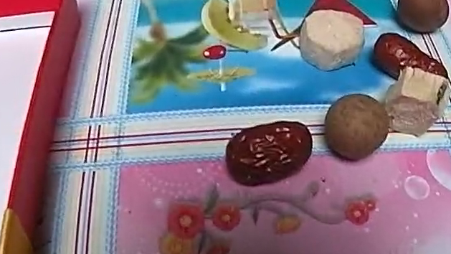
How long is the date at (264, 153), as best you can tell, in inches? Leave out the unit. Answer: 1.1
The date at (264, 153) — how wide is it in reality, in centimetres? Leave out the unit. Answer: 1.8
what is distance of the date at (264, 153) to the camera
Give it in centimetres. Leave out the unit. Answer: 13.0
